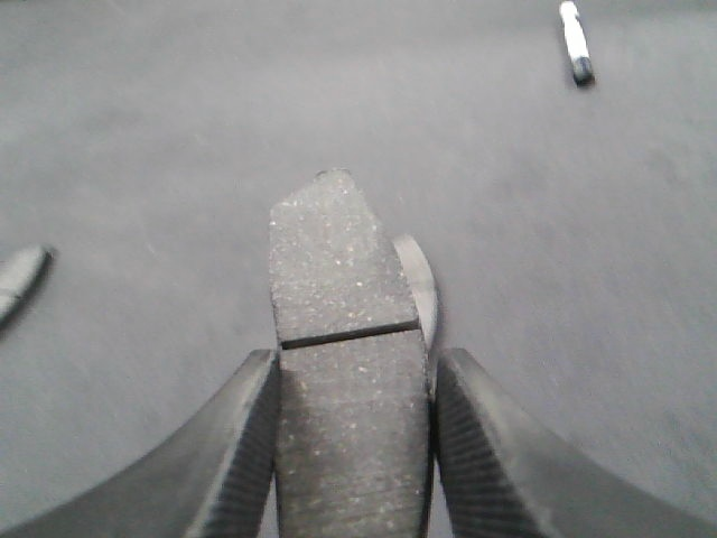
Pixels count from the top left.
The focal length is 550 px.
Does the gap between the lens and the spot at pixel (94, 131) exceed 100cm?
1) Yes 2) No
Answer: 2)
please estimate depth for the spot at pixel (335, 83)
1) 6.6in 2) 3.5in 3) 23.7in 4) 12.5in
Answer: 3)
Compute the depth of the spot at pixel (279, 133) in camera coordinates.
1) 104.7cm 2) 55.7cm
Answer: 2)
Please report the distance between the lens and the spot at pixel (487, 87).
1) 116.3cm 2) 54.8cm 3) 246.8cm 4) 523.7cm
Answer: 2)
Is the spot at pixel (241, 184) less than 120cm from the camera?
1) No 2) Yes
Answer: 2)
